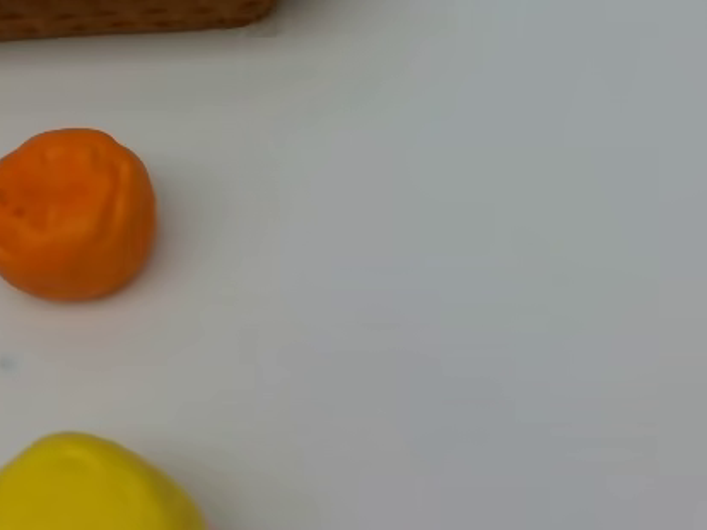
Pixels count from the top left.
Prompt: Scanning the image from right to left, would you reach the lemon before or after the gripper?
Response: after

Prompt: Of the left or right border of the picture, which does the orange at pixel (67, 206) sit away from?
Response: right

